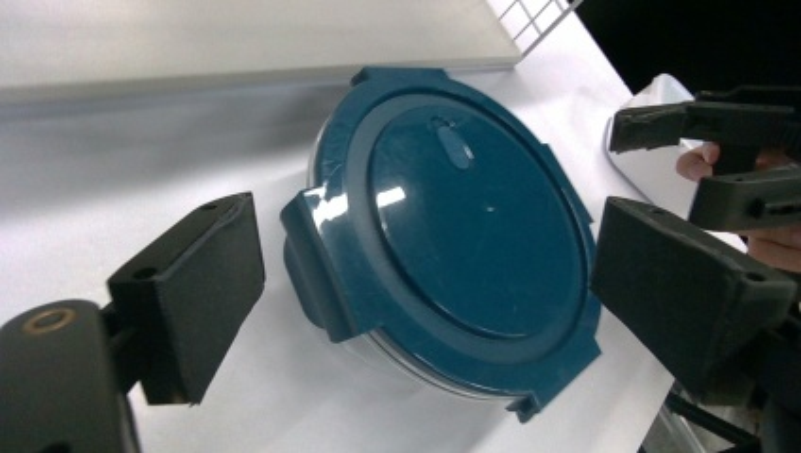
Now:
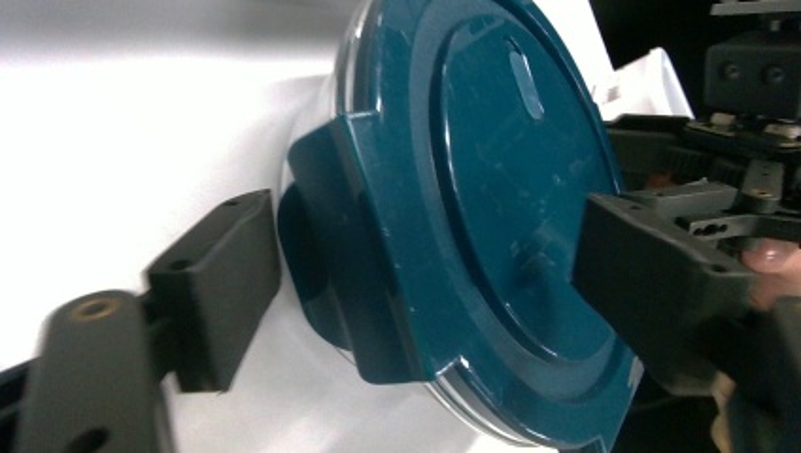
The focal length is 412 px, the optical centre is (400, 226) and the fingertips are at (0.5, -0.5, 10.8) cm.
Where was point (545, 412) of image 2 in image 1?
[484, 371]
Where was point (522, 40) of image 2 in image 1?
[453, 114]
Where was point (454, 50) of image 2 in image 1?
[386, 136]
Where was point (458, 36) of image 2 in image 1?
[391, 126]
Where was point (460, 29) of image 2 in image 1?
[393, 121]
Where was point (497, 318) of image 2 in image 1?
[436, 312]
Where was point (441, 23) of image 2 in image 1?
[377, 121]
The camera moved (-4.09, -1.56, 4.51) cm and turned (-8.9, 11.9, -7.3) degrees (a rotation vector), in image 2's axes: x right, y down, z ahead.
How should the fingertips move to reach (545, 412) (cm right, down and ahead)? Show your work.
In image 1: (484, 371)
Lens distortion: small
Without the rotation = (484, 371) rotated by (8.9, -11.9, 7.3) degrees = (382, 304)
Shift in x = 382 − 545 = -163 px
Pixels from centre = 382 − 400 = -18 px
Depth = (focal length × move right − pixels from centre × move ahead) ÷ shift = (412 × (-4.09) − (-18) × 4.51) ÷ (-163) = (-1685.08 − (-81.18)) ÷ (-163) = -1603.9 ÷ (-163) = 9.8 cm
Right of the camera = (x − centre x) × depth ÷ focal length = (545 − 400) × 9.8 ÷ 412 = 3.4 cm
Down from the camera = (y − centre y) × depth ÷ focal length = (412 − 226) × 9.8 ÷ 412 = 4.4 cm
From the fingertips = (right, down, depth) − fingertips = (3.4, 4.4, 9.8) − (0.5, -0.5, 10.8) = (2.9, 4.9, -1.0) cm
Would closing now pinch that exact spot? no
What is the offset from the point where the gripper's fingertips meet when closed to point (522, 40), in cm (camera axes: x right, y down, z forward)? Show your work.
In image 1: (453, 114)
Lens distortion: small
Without the rotation = (453, 114) rotated by (8.9, -11.9, 7.3) degrees = (386, 46)
Shift in x = 386 − 522 = -136 px
Pixels from centre = 386 − 400 = -14 px
Depth = (focal length × move right − pixels from centre × move ahead) ÷ shift = (412 × (-4.09) − (-14) × 4.51) ÷ (-136) = (-1685.08 − (-63.14)) ÷ (-136) = -1621.94 ÷ (-136) = 11.9 cm
Right of the camera = (x − centre x) × depth ÷ focal length = (522 − 400) × 11.9 ÷ 412 = 3.5 cm
Down from the camera = (y − centre y) × depth ÷ focal length = (40 − 226) × 11.9 ÷ 412 = -5.4 cm
From the fingertips = (right, down, depth) − fingertips = (3.5, -5.4, 11.9) − (0.5, -0.5, 10.8) = (3.0, -4.9, 1.1) cm
Would closing now pinch that exact spot? no
